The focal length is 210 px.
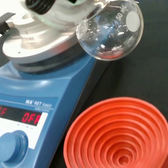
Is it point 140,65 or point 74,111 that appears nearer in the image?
point 74,111

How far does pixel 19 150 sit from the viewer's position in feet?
0.734

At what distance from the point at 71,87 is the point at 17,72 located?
0.102 m

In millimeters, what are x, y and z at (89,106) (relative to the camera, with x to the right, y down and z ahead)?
(7, 32, 303)

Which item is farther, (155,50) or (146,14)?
(146,14)

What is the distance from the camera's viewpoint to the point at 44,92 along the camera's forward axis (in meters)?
0.260

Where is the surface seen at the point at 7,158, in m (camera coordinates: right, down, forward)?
(-0.077, 0.076, 0.219)

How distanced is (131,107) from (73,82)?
7.8 centimetres

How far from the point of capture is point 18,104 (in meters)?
0.269

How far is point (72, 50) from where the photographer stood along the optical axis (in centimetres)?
28.1

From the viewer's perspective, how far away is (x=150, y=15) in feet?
1.469

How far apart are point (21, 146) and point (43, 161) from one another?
0.093 feet

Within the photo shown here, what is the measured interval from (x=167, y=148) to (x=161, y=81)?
0.454 ft

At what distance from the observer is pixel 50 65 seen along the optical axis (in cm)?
28.4

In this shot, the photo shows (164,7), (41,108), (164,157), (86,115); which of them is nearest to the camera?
(164,157)

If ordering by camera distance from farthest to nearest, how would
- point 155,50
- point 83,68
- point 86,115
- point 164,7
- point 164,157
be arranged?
point 164,7 > point 155,50 > point 83,68 > point 86,115 > point 164,157

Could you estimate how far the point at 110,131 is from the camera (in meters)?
0.221

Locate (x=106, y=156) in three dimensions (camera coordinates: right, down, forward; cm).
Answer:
(2.2, 7.2, 21.2)

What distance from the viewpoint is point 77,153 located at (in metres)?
0.199

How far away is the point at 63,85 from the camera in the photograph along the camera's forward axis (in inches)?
9.98

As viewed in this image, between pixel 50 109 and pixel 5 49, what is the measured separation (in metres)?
0.129

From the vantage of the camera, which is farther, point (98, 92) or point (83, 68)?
point (98, 92)
